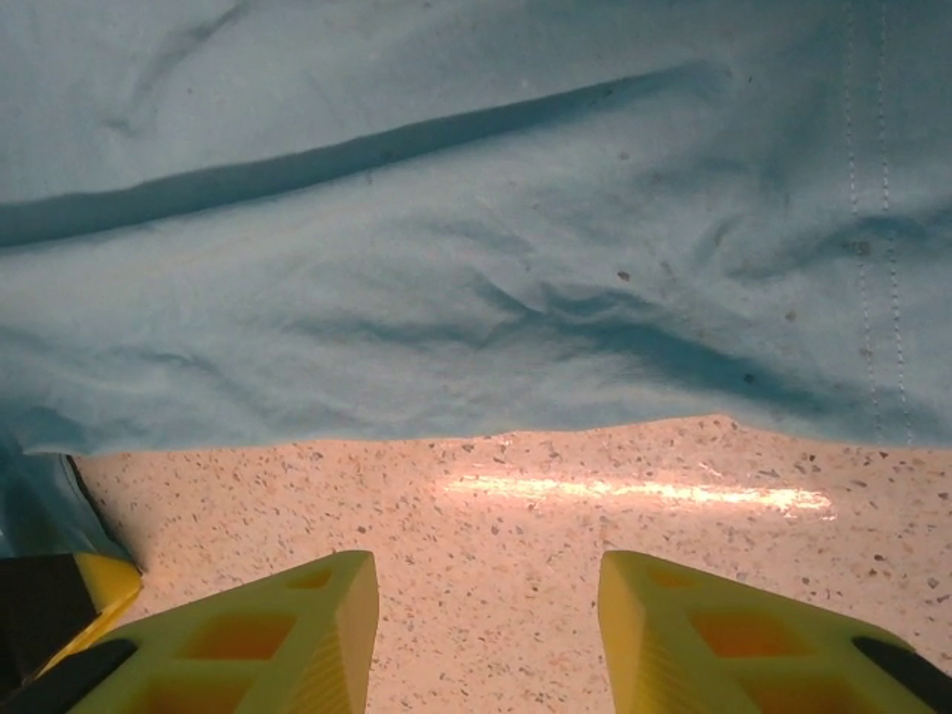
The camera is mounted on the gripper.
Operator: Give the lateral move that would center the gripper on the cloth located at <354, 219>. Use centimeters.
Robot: 4.3 left
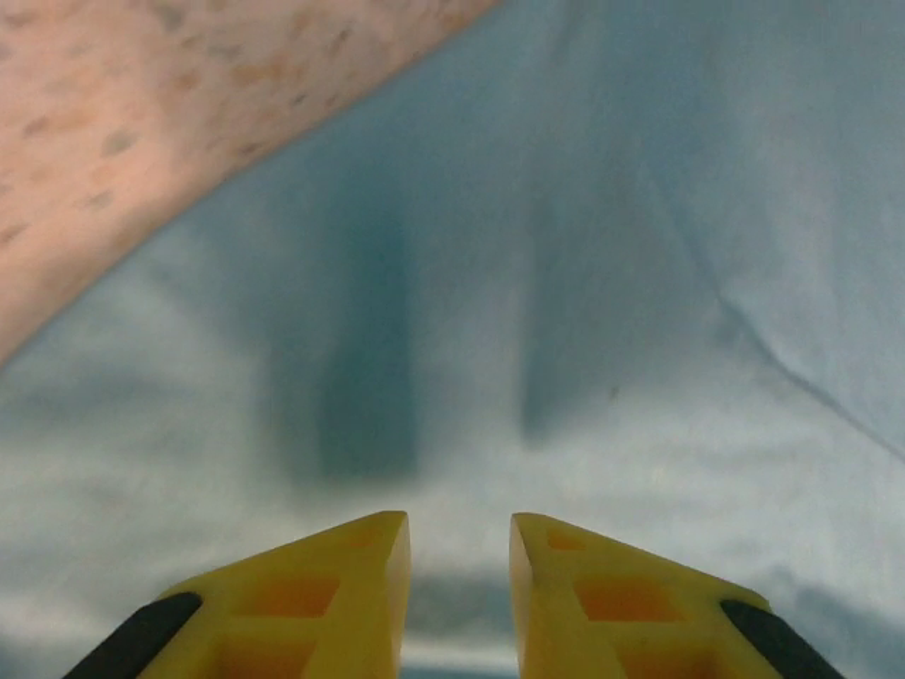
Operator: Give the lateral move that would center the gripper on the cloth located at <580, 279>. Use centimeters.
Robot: 2.1 right
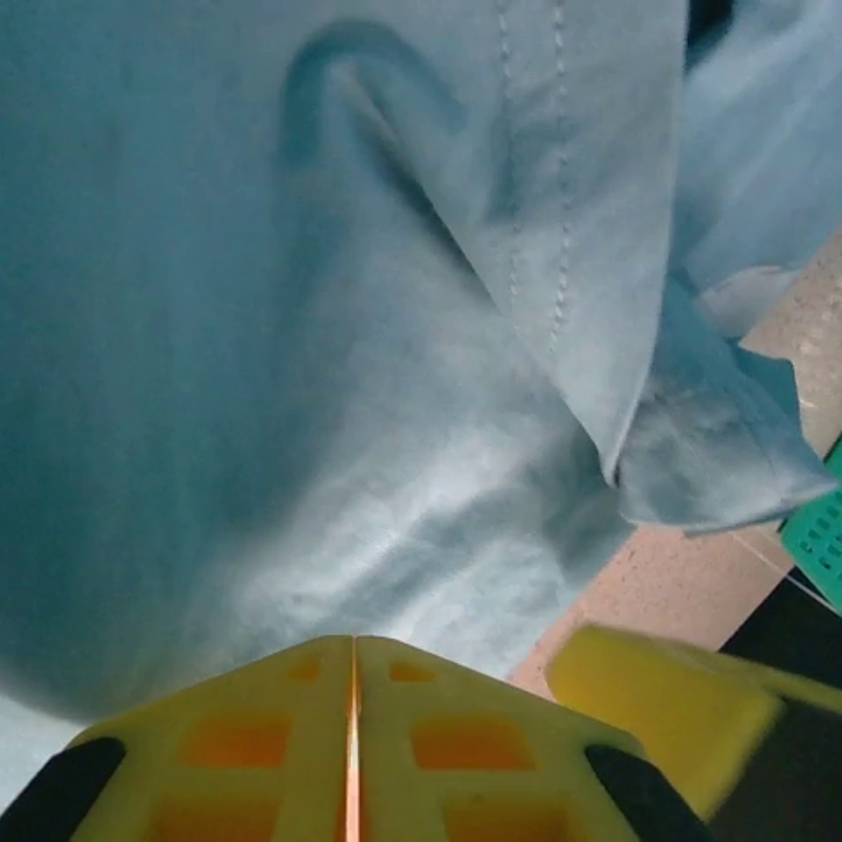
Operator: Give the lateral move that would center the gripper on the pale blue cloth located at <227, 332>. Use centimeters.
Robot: 1.8 left
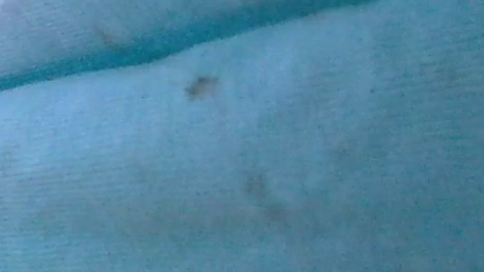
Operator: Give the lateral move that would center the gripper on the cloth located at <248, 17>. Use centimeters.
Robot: 0.6 left
